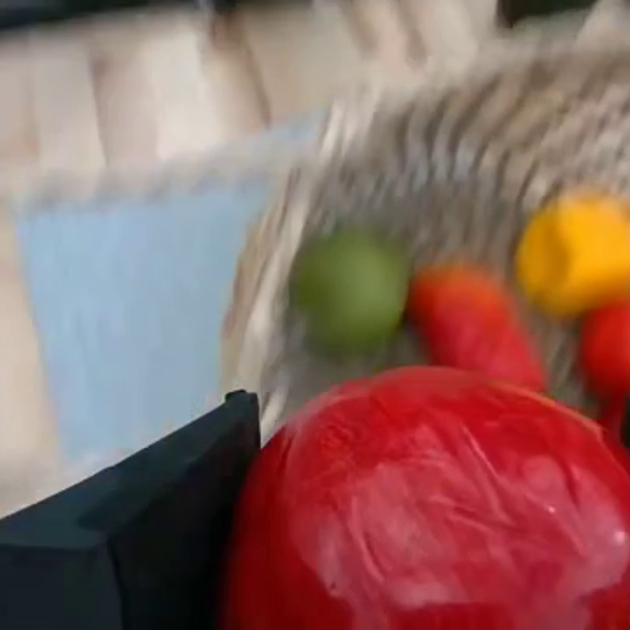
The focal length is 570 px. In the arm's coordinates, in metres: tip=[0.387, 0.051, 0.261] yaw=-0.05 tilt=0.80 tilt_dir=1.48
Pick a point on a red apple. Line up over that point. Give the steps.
Red apple: at (462, 508)
Spot straight below the gripper: (453, 414)
Gap right in the image ≈ -0.004 m
Gap up in the image ≈ -0.021 m
Image right, in the arm's axes = (cos(yaw), sin(yaw)) = (cos(-0.05), sin(-0.05)) = (0.999, -0.050)
Image up, in the arm's axes = (-sin(yaw), cos(yaw)) = (0.050, 0.999)
Move = gap right × image right + gap up × image up = -0.004 × (0.999, -0.050) + (-0.021) × (0.050, 0.999) = (-0.005, -0.021) m
New position = tip + move = (0.387, 0.051) + (-0.005, -0.021) = (0.382, 0.030) m
Length of the move = √((-0.005)² + (-0.021)²) = 0.022 m
Already lined up (within 0.02 m)? 0.022 ≥ 0.02, so no
